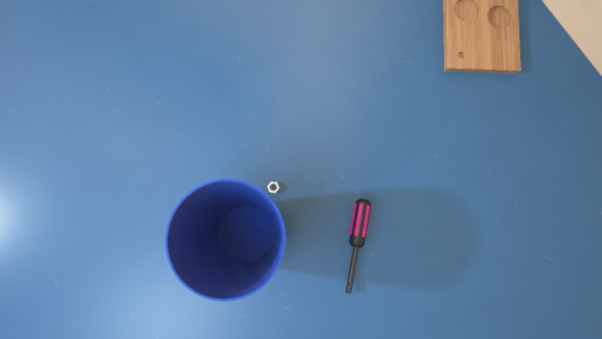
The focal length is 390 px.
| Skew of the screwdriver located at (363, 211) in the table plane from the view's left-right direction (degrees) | 79 |
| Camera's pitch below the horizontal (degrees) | 82 |
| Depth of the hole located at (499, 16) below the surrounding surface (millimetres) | 5 |
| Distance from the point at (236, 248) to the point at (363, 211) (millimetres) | 118 |
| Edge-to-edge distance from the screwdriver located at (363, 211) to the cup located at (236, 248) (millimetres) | 64 |
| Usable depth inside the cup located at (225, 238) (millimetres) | 100 |
